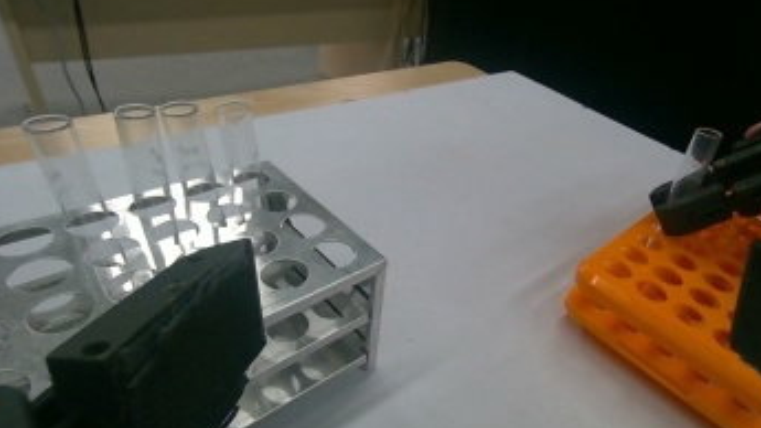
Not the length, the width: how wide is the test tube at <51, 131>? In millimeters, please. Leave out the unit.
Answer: 16
